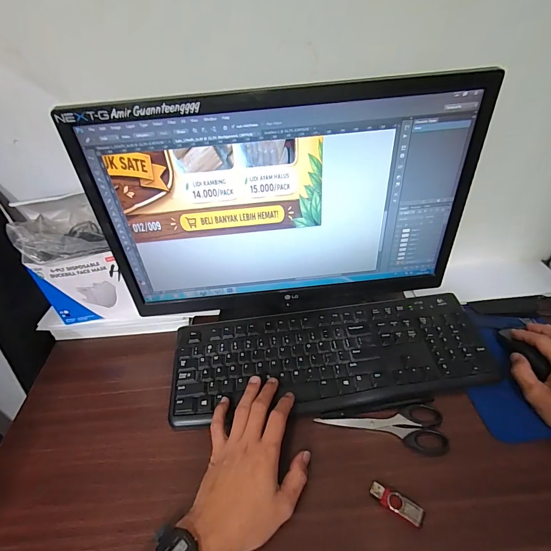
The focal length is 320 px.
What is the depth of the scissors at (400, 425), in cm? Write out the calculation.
Edges: (315, 418), (440, 456)
Real size across the line of sight ~ 16.1 cm
Size in pixels = sqrt((440 - 315)**2 + (456 - 418)**2) = 131 px
Depth = focal length * real size / size in pixels = 320 * 16.1 / 131 = 39.3 cm
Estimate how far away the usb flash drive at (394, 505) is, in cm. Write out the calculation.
Edges: (370, 485), (423, 520)
Real size across the line of sight ~ 6.5 cm
Size in pixels = sqrt((423 - 370)**2 + (520 - 485)**2) = 64 px
Depth = focal length * real size / size in pixels = 320 * 6.5 / 64 = 32.5 cm
